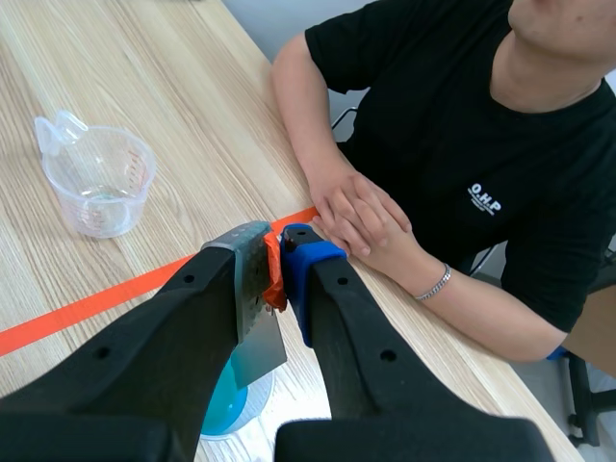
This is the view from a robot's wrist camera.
How far off is the point at (67, 243) from whoever took this picture, in centimeters? Reply in plain English.
The point at (67, 243) has a depth from the camera of 38.1 centimeters.
Looking at this photo, what's the depth of the point at (464, 278), in centimeters? Reply in plain English.
The depth at the point at (464, 278) is 53.2 centimeters.
What distance is the point at (473, 238) from the camera at, in centimeters? Reply in plain English.
The point at (473, 238) appears at a camera distance of 62.8 centimeters.
How far apart, point to point, are the point at (517, 249) and the point at (473, 238), in centimeters? Reply in plain English.
The actual distance between the point at (517, 249) and the point at (473, 238) is close to 7.2 centimeters.
Checking: how far is the point at (517, 249) from my camera right now, in centimeters? Reply in plain English.
The camera sees the point at (517, 249) at a depth of 57.5 centimeters.
Give me the depth of the point at (411, 85). Answer in centimeters. Reply in plain English.
The depth at the point at (411, 85) is 56.4 centimeters.
Distance of the point at (425, 174) from the lens, in centimeters? Reply in plain English.
The point at (425, 174) lies at roughly 59.8 centimeters from the camera.
